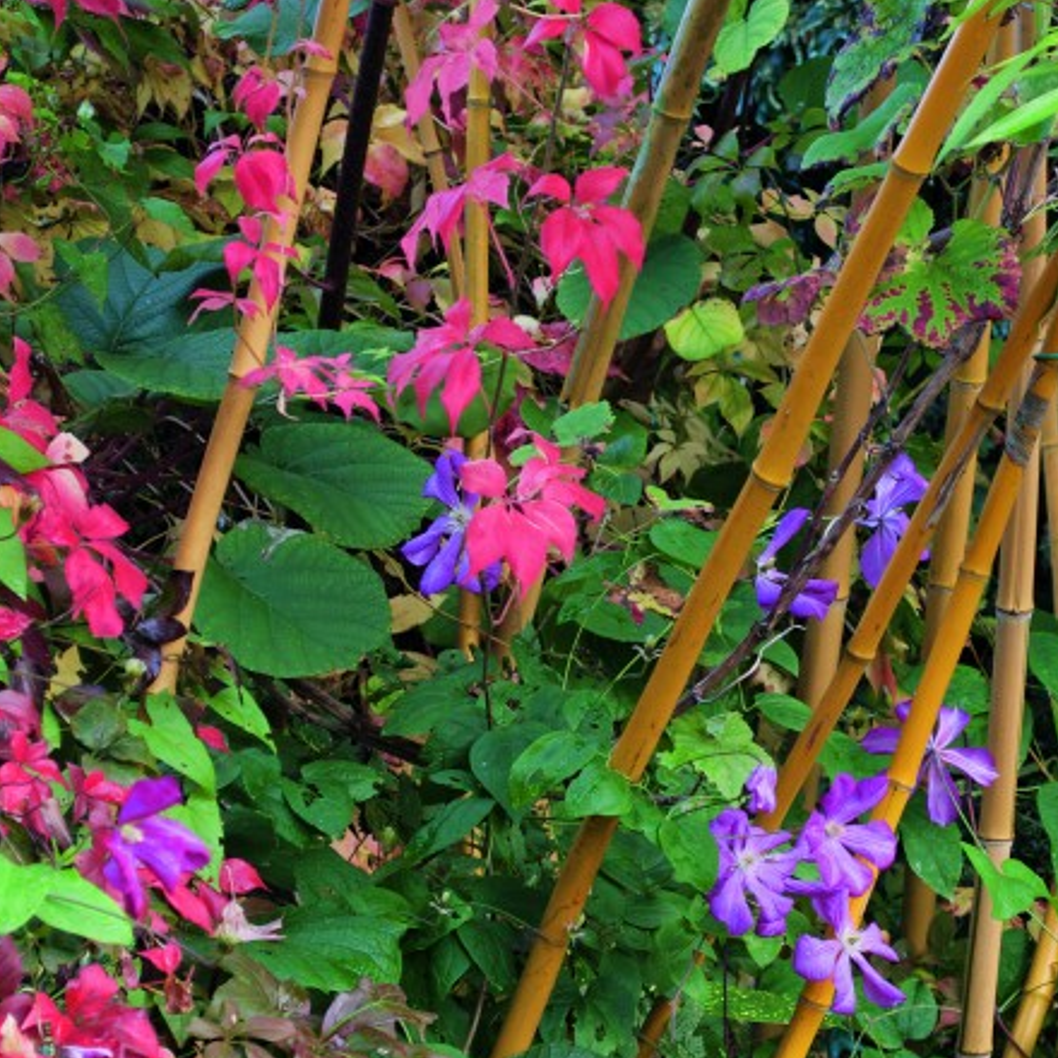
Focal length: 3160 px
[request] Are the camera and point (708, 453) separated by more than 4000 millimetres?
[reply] No
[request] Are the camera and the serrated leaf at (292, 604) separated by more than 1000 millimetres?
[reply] Yes
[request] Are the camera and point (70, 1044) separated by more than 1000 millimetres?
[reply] Yes
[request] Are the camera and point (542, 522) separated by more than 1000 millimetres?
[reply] Yes
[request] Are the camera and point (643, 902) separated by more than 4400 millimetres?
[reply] No
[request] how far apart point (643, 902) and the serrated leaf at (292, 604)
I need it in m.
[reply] 0.373 metres or so.
